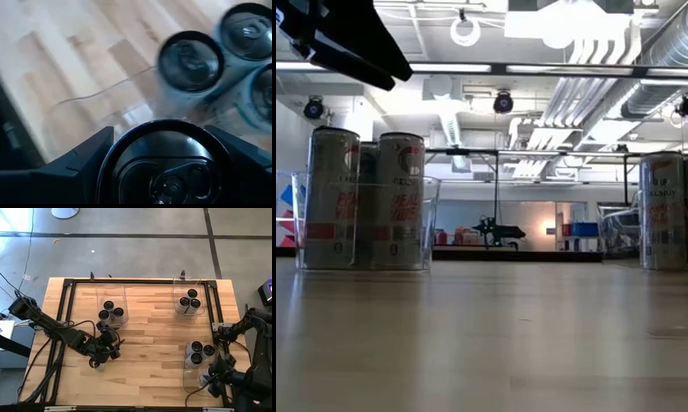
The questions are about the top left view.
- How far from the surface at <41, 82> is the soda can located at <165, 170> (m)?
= 0.314
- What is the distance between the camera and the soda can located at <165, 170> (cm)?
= 7.5
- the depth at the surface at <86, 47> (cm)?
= 33.6
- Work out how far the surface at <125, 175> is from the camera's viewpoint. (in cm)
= 7.6
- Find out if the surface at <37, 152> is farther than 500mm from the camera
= nope
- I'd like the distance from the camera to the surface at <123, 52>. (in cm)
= 32.8
